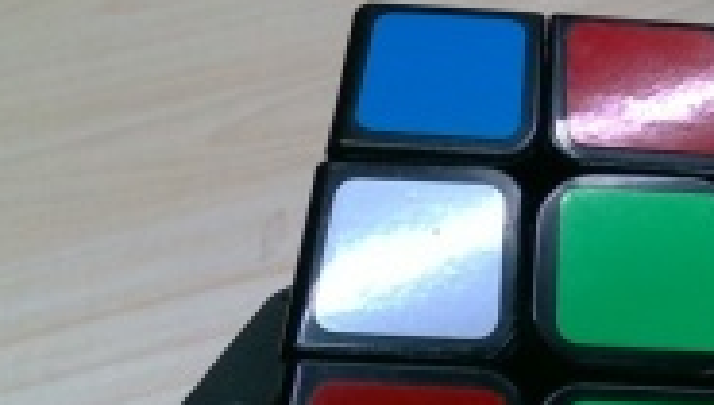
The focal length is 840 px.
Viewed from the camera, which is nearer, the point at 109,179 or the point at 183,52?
the point at 109,179

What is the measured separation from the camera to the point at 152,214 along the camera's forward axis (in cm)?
23.4

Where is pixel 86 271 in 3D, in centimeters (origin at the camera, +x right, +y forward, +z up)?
(-6.5, 22.4, -1.8)

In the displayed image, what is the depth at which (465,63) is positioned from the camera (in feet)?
0.285

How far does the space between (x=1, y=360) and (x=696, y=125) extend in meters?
0.179

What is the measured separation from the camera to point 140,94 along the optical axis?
0.871 feet

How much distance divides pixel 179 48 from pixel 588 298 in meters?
0.226

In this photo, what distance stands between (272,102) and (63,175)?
0.059 metres

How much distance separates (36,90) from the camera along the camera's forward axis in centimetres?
27.0

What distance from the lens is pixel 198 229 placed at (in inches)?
9.03

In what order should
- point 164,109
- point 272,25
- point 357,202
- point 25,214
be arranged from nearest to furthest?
1. point 357,202
2. point 25,214
3. point 164,109
4. point 272,25

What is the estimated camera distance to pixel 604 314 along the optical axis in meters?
0.069

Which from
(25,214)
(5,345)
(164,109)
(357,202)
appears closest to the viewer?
(357,202)

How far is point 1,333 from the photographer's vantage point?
215 millimetres

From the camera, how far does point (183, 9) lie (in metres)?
0.290

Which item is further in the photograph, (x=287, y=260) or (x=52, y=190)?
(x=52, y=190)

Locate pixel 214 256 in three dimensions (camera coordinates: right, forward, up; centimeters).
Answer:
(-3.5, 22.3, -1.4)

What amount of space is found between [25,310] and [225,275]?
0.047m

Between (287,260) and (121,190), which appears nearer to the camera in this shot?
(287,260)

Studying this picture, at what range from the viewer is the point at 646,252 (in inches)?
2.83

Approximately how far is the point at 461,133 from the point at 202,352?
13.7 cm

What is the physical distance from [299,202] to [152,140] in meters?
0.048

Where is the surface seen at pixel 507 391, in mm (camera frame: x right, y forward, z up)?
(12, 67, -15)
